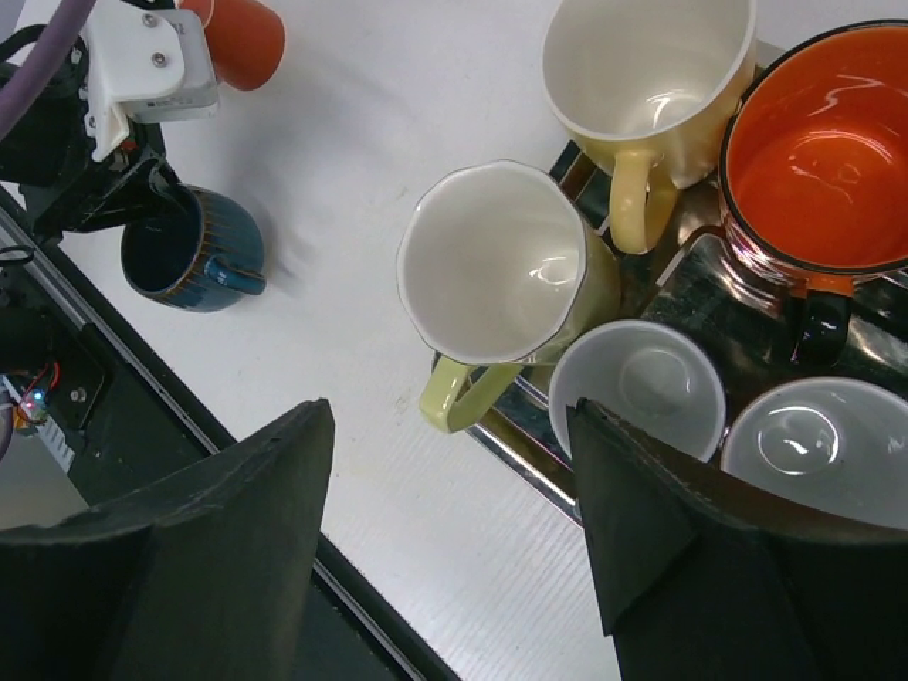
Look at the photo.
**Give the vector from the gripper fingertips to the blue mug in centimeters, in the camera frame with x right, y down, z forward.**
(-16.1, -7.2, 19.6)

